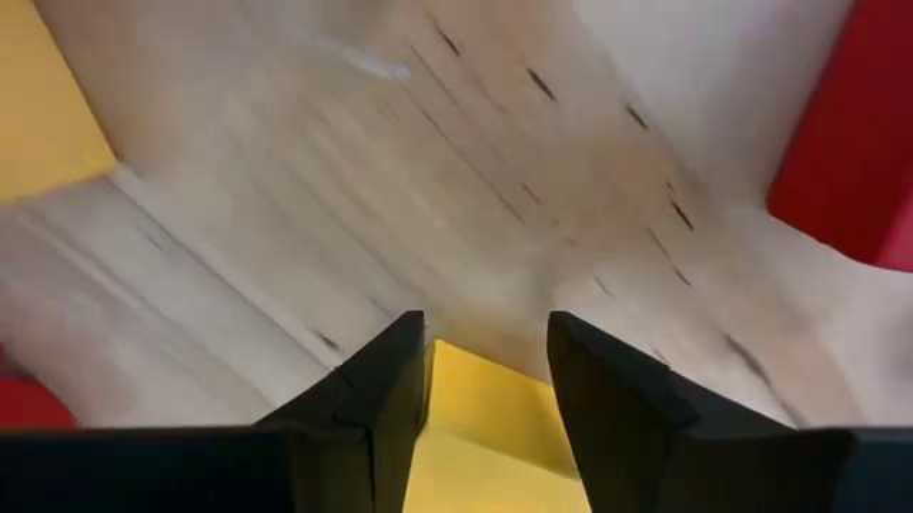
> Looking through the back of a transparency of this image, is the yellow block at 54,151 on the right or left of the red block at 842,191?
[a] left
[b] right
b
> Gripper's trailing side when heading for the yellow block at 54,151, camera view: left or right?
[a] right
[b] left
a
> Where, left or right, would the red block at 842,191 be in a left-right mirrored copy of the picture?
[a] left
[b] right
a
